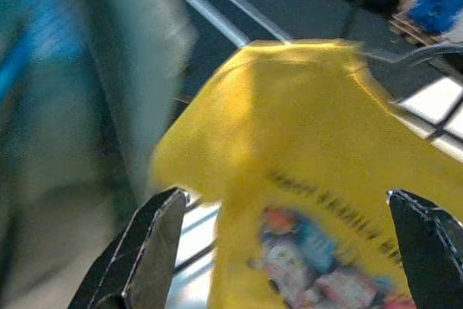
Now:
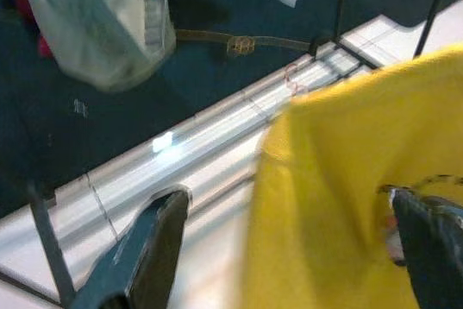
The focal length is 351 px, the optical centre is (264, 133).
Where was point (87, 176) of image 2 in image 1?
out of view
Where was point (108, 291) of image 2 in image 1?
on the gripper
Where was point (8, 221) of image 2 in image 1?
out of view
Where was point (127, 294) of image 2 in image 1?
on the gripper
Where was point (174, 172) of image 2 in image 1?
hidden
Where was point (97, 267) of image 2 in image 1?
on the gripper
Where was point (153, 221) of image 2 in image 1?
on the gripper
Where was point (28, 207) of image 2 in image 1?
out of view
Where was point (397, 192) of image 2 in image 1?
on the gripper
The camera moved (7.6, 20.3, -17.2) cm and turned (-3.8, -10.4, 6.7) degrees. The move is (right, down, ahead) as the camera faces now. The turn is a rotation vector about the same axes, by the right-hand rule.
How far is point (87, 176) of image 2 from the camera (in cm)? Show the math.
In image 1: out of view, so can't triangulate
Depth ≈ 100.8 cm
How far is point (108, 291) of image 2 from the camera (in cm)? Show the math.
In image 1: it moves with the camera, so can't triangulate
Depth ≈ 6.8 cm
